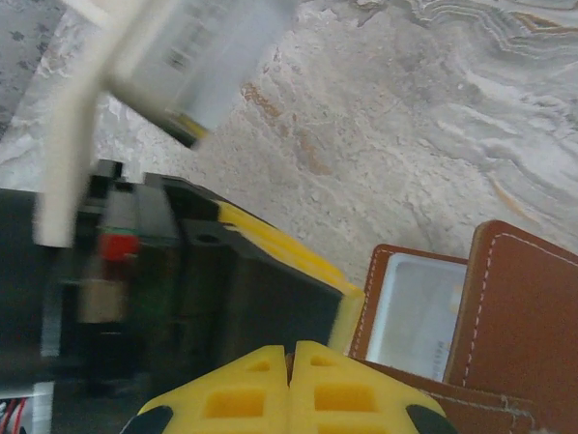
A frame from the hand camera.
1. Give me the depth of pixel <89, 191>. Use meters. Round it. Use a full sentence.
The range from the camera to pixel <89, 191> is 0.12 m.
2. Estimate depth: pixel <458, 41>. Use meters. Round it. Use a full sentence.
Along the camera's viewing axis, pixel <458, 41> is 0.18 m out.
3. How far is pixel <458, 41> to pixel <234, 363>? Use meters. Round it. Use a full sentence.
The actual distance between pixel <458, 41> and pixel <234, 363> is close to 0.18 m.
